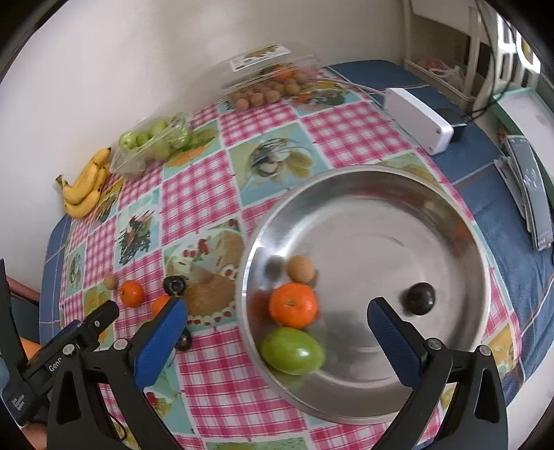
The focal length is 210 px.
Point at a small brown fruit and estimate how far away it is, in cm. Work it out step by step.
Position in the image: (300, 269)
Endpoints: (287, 269), (314, 269)
Size in the image = 314 - 287 = 27 px
True size ≈ 2.5 cm
Depth = focal length · true size / size in the image = 210 · 2.5 / 27 = 19.4 cm
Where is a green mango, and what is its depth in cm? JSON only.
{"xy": [293, 350], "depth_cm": 14.0}
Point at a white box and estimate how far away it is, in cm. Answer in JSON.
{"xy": [417, 119], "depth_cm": 20.6}
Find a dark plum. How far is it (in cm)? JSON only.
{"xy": [420, 298], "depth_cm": 14.4}
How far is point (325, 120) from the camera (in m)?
0.281
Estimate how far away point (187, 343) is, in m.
0.190
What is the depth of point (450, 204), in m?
0.154
